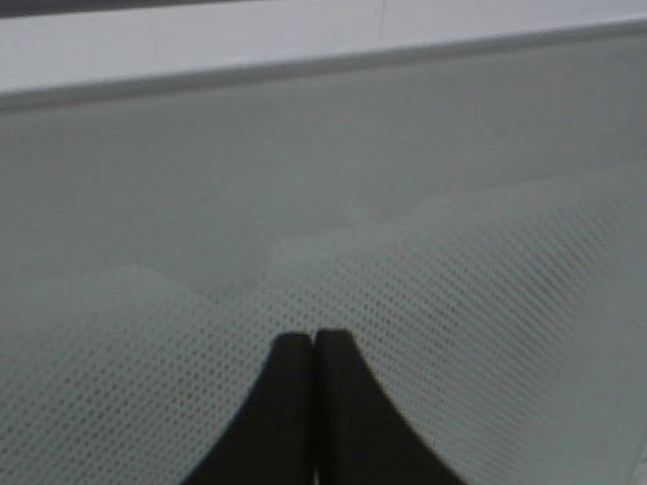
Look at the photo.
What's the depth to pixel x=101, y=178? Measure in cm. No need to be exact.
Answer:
Approximately 11 cm.
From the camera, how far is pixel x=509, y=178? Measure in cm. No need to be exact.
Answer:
Approximately 15 cm.
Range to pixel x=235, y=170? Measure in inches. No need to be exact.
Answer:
Approximately 5 in.
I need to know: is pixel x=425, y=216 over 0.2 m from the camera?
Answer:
Nope.
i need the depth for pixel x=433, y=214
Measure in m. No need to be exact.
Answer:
Approximately 0.14 m.
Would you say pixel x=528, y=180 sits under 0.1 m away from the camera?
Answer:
Nope.
